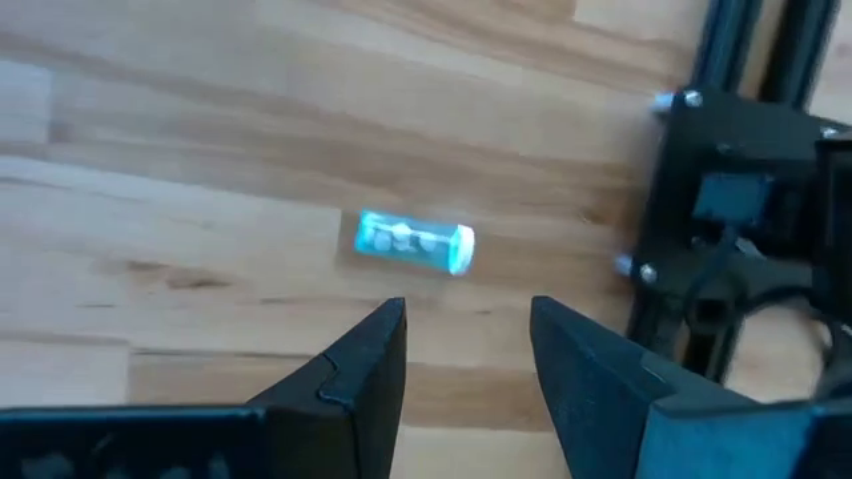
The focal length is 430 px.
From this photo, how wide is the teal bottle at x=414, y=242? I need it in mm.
26
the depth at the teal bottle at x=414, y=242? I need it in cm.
25.1
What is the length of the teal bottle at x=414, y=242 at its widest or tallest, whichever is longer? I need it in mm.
69
